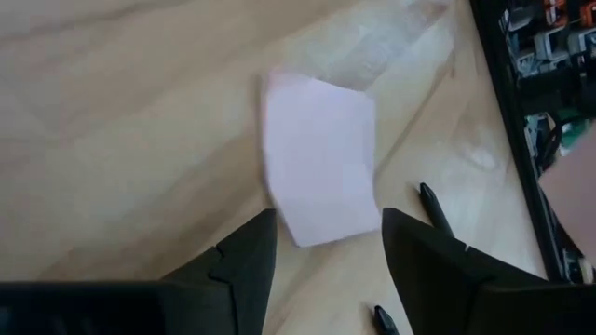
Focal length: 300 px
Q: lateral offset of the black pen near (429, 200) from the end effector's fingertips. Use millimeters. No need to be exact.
right 77 millimetres
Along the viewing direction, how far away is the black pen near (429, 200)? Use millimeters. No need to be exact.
about 203 millimetres
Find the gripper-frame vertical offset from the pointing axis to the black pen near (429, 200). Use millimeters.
down 35 millimetres
